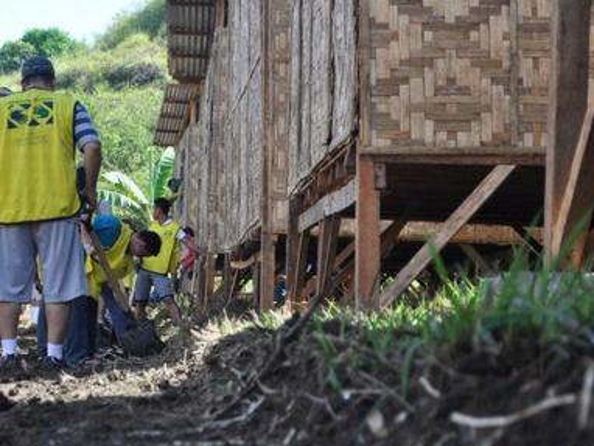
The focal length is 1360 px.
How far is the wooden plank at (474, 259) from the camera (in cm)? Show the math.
Opposite edges: (464, 243), (487, 273)
Real size ~ 32.3 cm
Apparent size = sqrt((487 - 464)**2 + (273 - 243)**2) = 38 px
Distance from the camera = focal length * real size / apparent size = 1360 * 32.3 / 38 = 1156.0 cm
